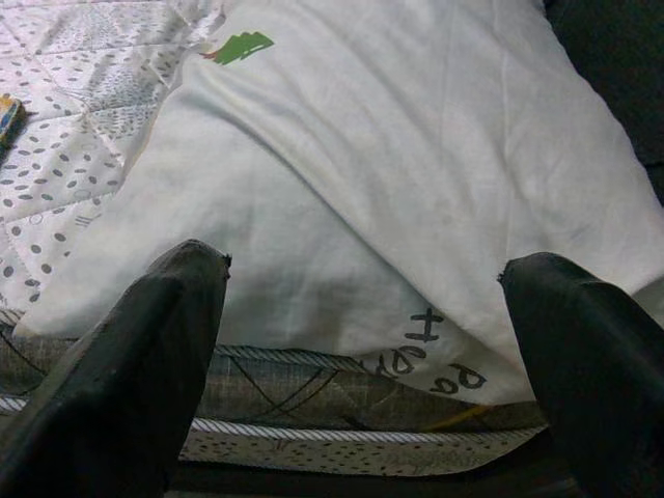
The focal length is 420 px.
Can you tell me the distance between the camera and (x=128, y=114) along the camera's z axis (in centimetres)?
41.5

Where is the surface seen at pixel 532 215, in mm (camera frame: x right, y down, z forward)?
(101, -15, 211)

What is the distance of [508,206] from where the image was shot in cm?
21.2

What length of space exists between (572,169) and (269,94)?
0.17 m

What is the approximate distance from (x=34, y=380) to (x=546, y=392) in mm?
313

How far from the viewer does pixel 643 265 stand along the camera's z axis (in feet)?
0.68

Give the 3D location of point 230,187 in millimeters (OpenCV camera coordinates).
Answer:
(-54, -31, 227)

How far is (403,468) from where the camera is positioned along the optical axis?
421mm

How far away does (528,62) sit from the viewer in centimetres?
27.3

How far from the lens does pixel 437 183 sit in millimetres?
215

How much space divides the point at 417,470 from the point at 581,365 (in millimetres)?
418

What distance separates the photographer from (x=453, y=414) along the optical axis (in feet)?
1.07

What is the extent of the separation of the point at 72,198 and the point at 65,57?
0.680 ft

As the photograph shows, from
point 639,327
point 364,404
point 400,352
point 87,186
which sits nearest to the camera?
point 639,327

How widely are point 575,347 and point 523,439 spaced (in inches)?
14.01

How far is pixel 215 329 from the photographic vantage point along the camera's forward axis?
9.4 centimetres

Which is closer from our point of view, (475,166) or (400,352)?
(475,166)

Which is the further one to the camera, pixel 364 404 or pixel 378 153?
pixel 364 404

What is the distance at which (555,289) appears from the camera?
0.08 meters

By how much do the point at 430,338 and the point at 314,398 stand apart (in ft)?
0.36

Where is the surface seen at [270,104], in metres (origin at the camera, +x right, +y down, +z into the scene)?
(-0.035, -0.079, 0.238)

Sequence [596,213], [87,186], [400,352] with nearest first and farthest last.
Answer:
1. [596,213]
2. [400,352]
3. [87,186]

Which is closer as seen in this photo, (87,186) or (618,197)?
(618,197)
